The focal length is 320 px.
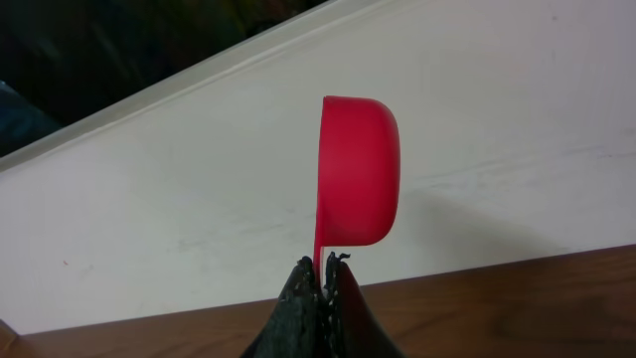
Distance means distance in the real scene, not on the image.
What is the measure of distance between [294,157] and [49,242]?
0.522 metres

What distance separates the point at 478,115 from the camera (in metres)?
0.347

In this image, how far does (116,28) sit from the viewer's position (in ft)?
5.100

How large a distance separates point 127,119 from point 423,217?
16.50 inches

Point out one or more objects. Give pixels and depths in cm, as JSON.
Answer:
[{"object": "white wall", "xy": [517, 119], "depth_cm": 34.1}, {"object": "red scoop", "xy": [358, 169], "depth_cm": 9.3}]

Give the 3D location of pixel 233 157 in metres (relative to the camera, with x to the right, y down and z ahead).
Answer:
(-0.109, -0.026, 0.431)

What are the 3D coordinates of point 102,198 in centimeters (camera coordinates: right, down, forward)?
(-34.0, 3.4, 51.3)

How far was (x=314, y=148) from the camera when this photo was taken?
403 mm

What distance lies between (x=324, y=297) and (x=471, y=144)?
0.340 m

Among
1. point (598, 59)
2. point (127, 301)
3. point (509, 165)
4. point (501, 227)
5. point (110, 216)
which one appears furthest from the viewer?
point (127, 301)

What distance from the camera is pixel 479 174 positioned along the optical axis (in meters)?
0.377

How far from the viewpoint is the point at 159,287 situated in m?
0.592

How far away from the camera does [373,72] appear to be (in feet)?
1.143

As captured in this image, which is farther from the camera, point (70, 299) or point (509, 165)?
point (70, 299)

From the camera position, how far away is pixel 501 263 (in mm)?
429

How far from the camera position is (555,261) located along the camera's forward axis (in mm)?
402

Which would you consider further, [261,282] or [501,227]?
[261,282]

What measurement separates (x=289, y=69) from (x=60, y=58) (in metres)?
1.469
